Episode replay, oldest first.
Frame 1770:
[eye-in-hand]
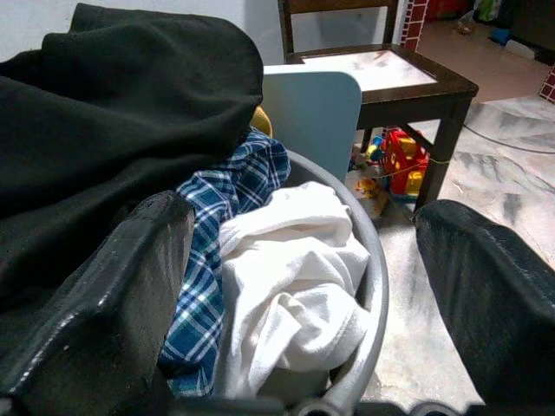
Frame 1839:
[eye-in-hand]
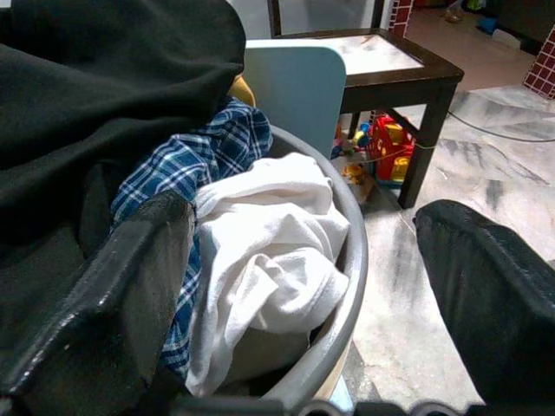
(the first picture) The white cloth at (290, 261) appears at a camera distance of 177 mm.
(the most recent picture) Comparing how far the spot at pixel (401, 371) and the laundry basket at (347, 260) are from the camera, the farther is the spot at pixel (401, 371).
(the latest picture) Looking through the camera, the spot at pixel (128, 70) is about 212 mm away.
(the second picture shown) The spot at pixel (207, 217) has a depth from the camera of 177 mm.
